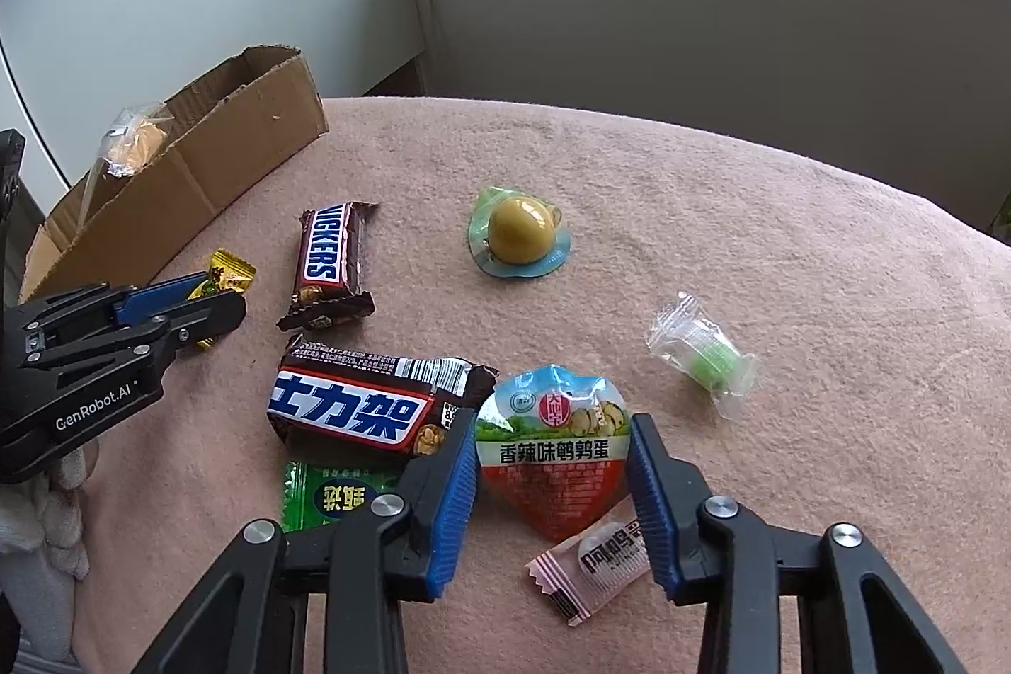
front-most of the yellow ball sweet at pixel x=521, y=234, the heart-shaped quail egg packet at pixel x=553, y=454	the heart-shaped quail egg packet
the pink sachet at pixel x=602, y=563 depth from viewpoint	10.3 centimetres
the green candy at pixel x=333, y=496 vs the yellow candy at pixel x=227, y=273 closest	the green candy
the heart-shaped quail egg packet at pixel x=553, y=454 physical width	4.6 centimetres
